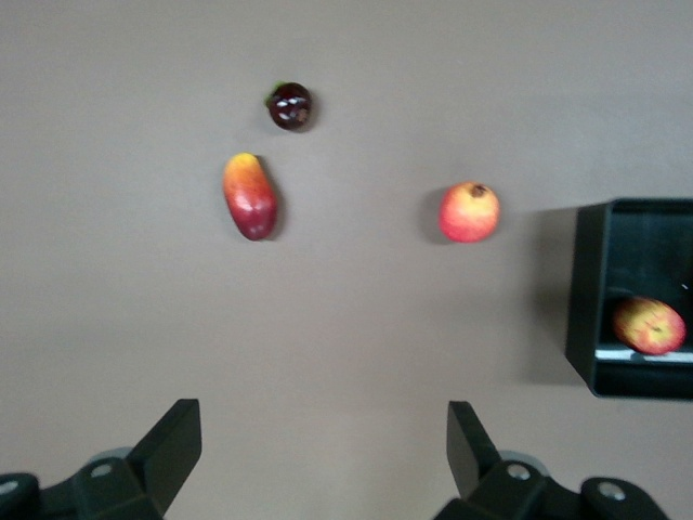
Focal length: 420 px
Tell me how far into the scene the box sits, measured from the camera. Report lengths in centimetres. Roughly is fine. 52 cm
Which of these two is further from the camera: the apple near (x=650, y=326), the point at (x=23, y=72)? the point at (x=23, y=72)
